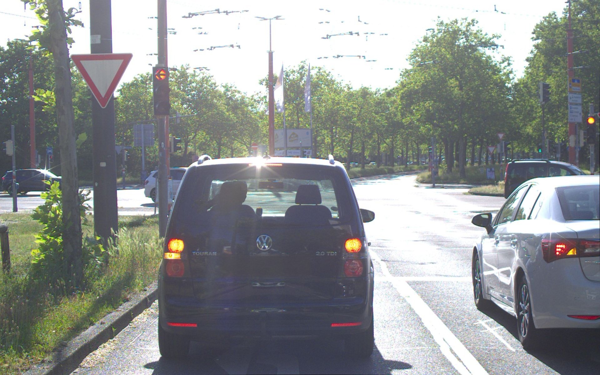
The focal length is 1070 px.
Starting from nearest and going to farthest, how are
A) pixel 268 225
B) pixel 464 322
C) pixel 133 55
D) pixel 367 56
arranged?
pixel 268 225, pixel 464 322, pixel 133 55, pixel 367 56

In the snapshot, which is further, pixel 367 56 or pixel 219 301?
pixel 367 56

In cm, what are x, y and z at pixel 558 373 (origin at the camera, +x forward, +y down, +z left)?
(812, 143, -197)

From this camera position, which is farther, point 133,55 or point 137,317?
point 133,55

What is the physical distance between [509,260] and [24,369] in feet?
15.4

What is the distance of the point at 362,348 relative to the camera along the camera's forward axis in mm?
8307

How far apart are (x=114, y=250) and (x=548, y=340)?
6.53m

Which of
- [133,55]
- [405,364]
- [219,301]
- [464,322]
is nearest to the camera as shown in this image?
[219,301]

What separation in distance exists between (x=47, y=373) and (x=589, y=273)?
4.09 meters

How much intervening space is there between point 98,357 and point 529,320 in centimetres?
370

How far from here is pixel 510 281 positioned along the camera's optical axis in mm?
10180

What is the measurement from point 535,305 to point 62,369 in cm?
383

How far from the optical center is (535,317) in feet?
29.4

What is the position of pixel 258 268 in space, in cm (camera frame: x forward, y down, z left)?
(807, 64, 30)

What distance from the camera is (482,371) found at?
8.16 metres

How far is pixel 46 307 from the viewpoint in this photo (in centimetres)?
1046

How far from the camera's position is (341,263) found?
26.3 feet

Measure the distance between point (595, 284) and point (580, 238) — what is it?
0.36 m

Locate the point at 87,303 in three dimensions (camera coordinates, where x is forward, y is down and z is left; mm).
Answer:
(10969, 1215, 2161)

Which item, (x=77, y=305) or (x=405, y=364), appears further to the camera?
(x=77, y=305)

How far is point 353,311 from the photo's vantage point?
7940 millimetres

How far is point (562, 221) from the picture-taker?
28.8 feet

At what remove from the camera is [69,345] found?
8479 mm
